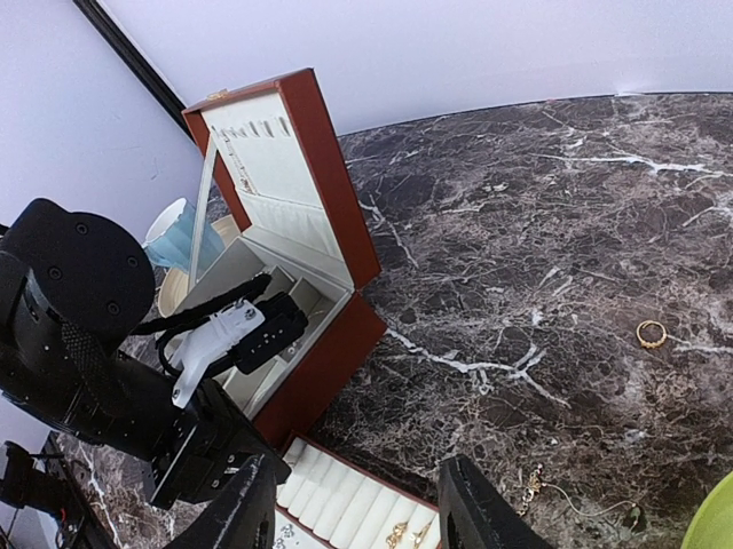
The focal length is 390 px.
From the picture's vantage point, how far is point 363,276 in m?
0.312

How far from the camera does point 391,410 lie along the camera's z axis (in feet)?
0.981

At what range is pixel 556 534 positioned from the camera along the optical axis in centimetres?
18.3

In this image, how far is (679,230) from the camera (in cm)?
25.2

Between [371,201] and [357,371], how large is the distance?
0.755 feet

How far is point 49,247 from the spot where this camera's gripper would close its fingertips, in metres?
0.134

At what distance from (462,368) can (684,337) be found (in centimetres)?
17.4

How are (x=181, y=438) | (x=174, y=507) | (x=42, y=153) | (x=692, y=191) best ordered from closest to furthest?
(x=181, y=438), (x=692, y=191), (x=174, y=507), (x=42, y=153)

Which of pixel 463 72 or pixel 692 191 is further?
pixel 463 72

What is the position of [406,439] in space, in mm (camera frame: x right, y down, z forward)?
(38, 124, 277)

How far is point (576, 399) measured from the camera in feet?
0.756

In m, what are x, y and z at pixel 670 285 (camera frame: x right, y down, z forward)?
(0.242, 0.008, 0.235)

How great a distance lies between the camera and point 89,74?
61.7 centimetres

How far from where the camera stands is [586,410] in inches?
8.74

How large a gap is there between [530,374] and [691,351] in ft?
0.403

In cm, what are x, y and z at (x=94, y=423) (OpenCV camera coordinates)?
(-14.0, 8.0, 16.8)

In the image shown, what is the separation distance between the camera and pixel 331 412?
1.067 feet

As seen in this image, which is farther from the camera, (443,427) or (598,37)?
(598,37)

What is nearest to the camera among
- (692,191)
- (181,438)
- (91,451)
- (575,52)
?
(181,438)

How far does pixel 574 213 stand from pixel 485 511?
32.7cm

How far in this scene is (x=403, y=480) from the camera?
257 mm

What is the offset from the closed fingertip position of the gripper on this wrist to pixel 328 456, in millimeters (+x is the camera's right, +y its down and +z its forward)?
(-21, 85, 180)

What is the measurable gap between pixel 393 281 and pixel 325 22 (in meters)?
0.409

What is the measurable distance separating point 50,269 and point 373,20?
0.524m

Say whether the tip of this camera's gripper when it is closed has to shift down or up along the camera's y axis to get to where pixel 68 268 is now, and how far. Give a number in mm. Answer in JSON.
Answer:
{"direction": "up", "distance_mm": 55}

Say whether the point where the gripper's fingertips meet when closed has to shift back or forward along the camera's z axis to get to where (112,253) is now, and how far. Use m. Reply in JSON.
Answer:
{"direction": "forward", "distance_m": 0.046}

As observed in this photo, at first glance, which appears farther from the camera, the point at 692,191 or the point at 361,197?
the point at 361,197
